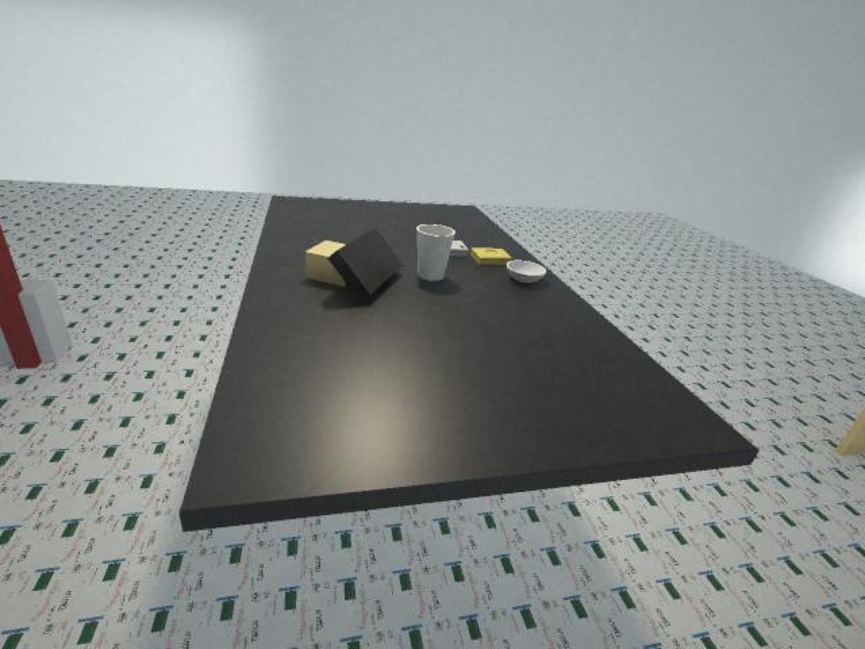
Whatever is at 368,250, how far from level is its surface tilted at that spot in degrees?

Around 46 degrees.

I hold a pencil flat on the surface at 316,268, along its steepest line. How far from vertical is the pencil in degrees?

Around 0 degrees.

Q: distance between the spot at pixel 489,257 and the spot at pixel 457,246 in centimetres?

Around 9.4 cm.

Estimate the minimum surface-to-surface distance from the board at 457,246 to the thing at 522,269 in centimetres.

Around 12.5 cm.

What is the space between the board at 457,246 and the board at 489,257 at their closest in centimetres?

Around 1.2 cm.

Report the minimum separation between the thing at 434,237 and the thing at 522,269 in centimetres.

Around 13.9 cm.

